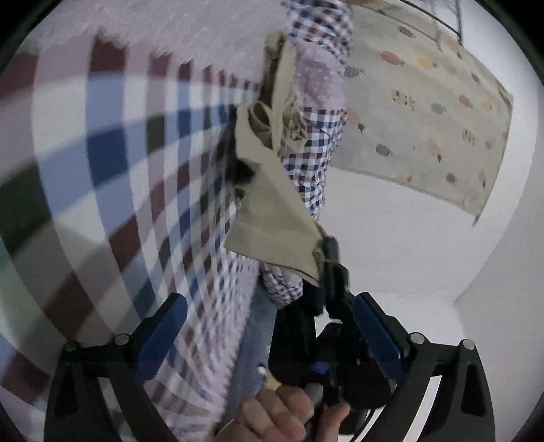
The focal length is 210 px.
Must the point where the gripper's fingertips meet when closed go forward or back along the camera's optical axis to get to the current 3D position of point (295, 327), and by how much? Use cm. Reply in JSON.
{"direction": "forward", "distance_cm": 5.0}

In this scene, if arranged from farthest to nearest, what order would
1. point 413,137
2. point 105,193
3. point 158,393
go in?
point 413,137
point 158,393
point 105,193

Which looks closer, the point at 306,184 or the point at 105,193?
the point at 105,193

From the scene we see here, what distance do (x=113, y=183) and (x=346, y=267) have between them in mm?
1722

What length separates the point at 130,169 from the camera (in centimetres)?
9.3

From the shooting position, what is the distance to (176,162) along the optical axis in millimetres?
154

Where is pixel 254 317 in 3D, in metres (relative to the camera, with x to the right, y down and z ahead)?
(-0.075, 0.466, 1.119)

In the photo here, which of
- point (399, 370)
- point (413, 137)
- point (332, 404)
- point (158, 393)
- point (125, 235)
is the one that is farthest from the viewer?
point (413, 137)

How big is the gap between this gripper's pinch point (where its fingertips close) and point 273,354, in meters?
0.100

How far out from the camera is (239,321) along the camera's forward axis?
2.540 feet

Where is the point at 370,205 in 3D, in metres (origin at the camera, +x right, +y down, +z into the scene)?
(0.689, -0.200, 1.274)

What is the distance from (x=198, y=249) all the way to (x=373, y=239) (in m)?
1.455

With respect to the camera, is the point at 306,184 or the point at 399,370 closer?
the point at 399,370

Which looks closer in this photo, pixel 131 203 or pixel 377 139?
pixel 131 203

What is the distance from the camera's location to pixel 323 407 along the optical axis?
119mm

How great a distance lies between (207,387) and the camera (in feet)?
1.391

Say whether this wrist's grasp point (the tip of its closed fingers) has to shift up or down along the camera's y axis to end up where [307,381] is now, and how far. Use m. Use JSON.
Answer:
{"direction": "down", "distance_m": 0.081}

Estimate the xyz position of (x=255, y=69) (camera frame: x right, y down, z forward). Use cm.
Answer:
(-2.3, -29.5, 28.7)

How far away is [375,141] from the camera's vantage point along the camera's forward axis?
40.60 inches

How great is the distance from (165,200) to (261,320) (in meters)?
1.113

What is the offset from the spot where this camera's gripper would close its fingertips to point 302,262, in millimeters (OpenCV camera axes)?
(27, -13, 31)

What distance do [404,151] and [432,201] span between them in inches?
17.72

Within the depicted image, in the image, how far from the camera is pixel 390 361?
0.205 ft

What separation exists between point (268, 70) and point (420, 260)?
180.1 centimetres

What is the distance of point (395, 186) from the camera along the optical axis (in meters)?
1.156

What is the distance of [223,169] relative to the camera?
11.32 inches

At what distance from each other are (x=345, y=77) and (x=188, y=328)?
127.1cm
